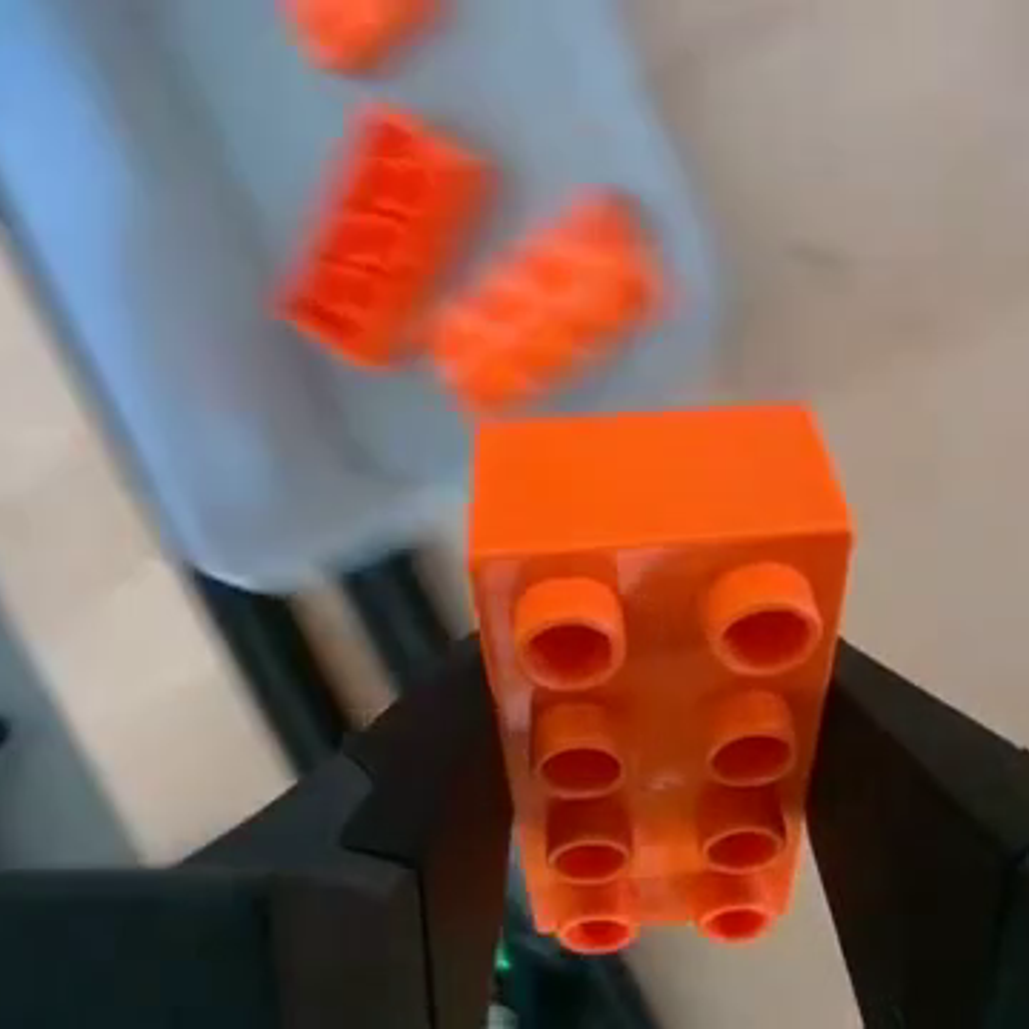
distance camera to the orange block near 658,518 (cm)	7.5
